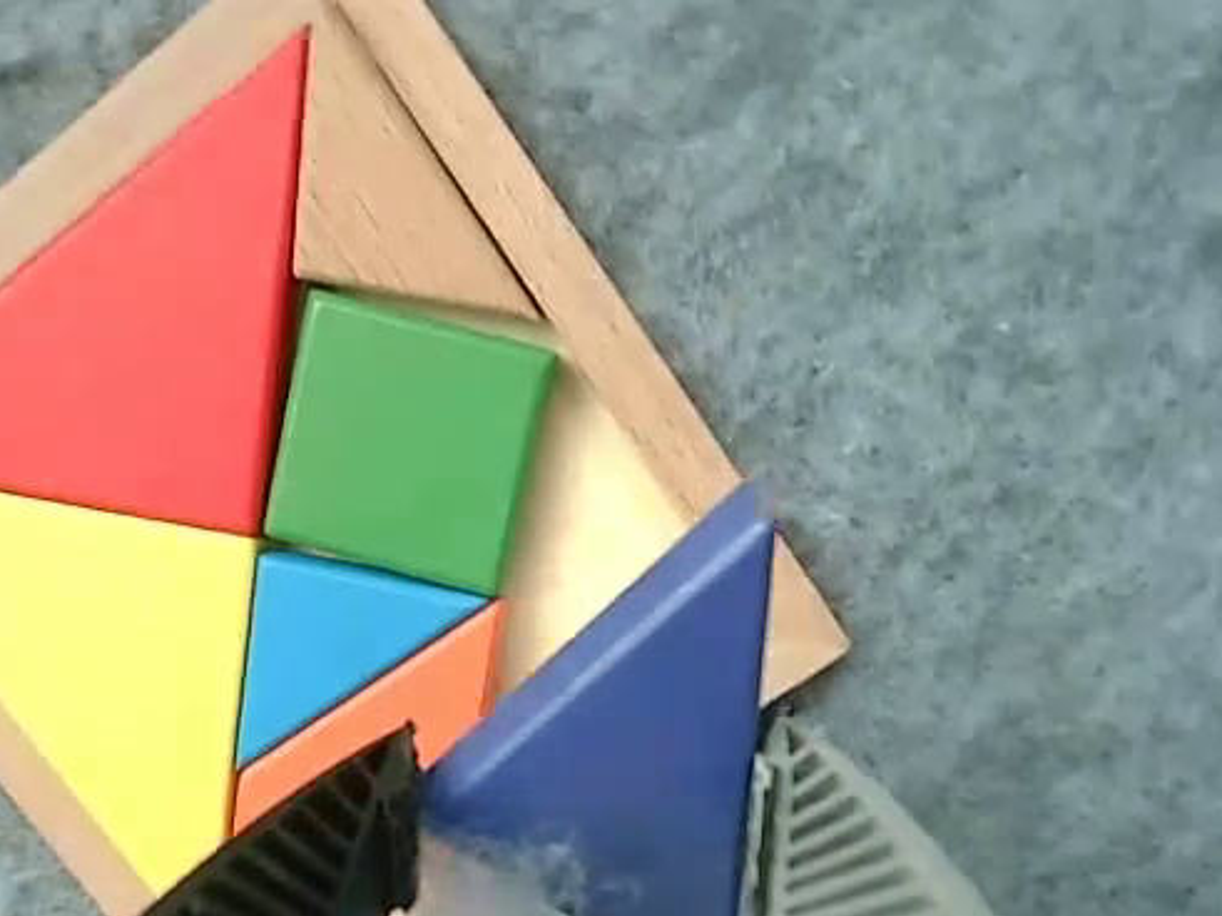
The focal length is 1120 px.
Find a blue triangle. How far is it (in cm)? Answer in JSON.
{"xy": [633, 710], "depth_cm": 11.5}
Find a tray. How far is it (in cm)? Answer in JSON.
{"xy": [533, 225], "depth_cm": 15.1}
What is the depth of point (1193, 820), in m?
0.168
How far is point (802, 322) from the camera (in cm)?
15.7
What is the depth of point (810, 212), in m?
0.154
